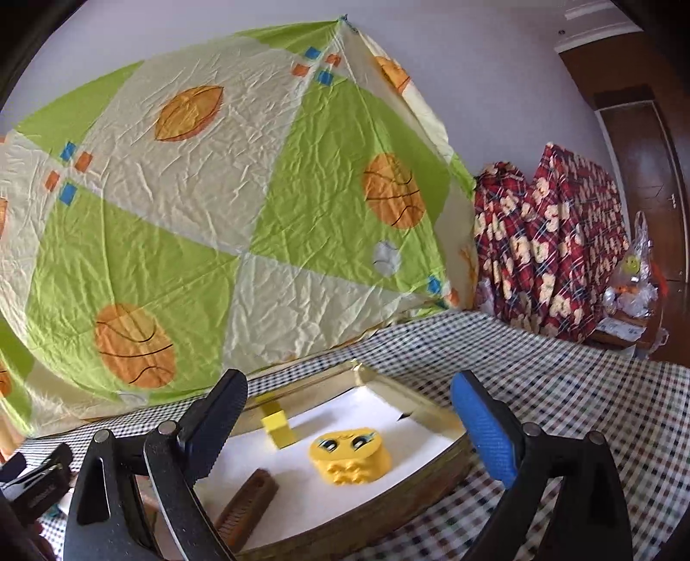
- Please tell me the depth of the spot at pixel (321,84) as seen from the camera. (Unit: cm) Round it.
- I'd say 42 cm.
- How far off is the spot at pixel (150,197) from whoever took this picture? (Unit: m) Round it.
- The camera is 0.32 m from the spot at pixel (150,197).
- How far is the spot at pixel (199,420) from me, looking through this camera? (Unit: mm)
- About 72 mm.
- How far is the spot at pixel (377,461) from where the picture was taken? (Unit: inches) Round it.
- It's roughly 7 in from the lens.
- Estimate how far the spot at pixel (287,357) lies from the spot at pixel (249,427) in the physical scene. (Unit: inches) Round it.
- That's roughly 7 in.
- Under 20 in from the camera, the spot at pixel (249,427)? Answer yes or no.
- yes
